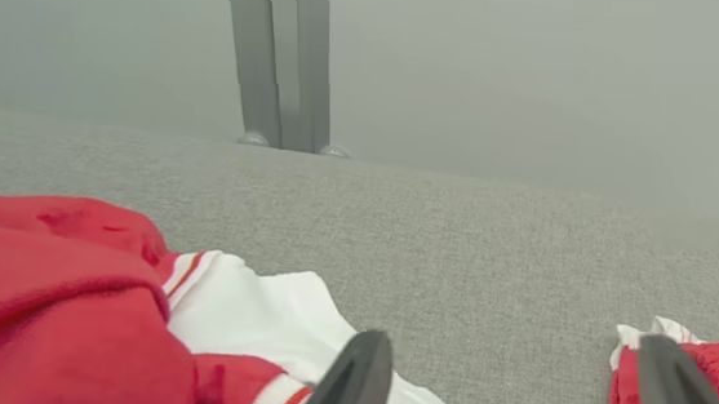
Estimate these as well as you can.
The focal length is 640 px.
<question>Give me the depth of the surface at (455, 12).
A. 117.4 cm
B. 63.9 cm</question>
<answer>B</answer>
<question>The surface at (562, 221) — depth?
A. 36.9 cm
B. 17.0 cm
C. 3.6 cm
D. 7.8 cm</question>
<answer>A</answer>
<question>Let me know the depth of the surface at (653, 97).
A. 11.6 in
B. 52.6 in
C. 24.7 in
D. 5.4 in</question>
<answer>C</answer>
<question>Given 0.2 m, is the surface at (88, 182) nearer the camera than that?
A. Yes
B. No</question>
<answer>B</answer>
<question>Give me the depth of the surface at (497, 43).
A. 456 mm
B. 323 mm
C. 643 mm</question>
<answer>C</answer>
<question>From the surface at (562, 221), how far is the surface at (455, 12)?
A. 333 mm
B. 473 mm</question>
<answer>A</answer>
